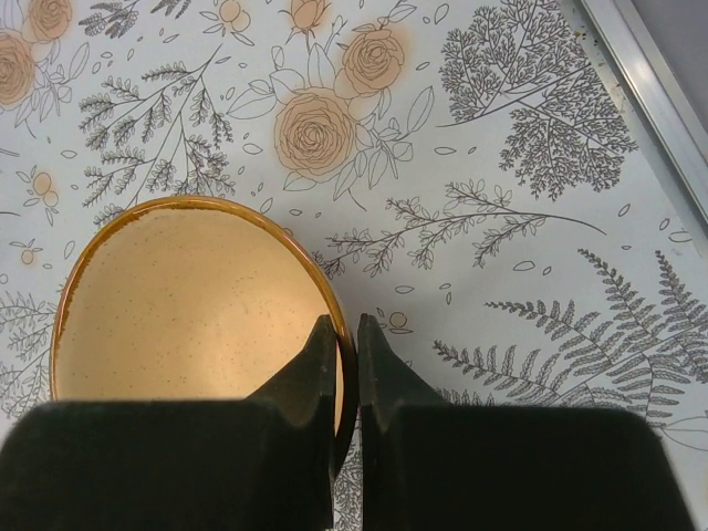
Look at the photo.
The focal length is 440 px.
Input: is the surface at [596, 237] more distant from the lens than the surface at [333, 276]
Answer in JSON.
Output: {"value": false}
Input: Find the depth of the surface at [674, 42]. In inches, please. Answer in JSON.
Output: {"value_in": 6.4}
Input: Tell me how far into the scene the surface at [578, 305] sits, measured from the camera. In inches, please. Answer in JSON.
Output: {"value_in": 7.0}
Input: Tell me how far it is between the surface at [333, 276] and the surface at [674, 42]. In inches, please. Answer in JSON.
Output: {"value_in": 6.4}
Input: What is the distance between the camera and the surface at [116, 339] in inches? Answer in JSON.
Output: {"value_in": 6.4}
Input: how far between the surface at [579, 168] and the surface at [596, 237]
In inches, please. Answer in JSON.
Output: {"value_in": 1.1}
Input: What's the distance from my viewpoint to the surface at [579, 168] in inches? Answer in JSON.
Output: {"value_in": 6.8}
Input: How much is the distance from the surface at [279, 34] to the surface at [116, 339] in inches? Answer in JSON.
Output: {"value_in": 5.9}
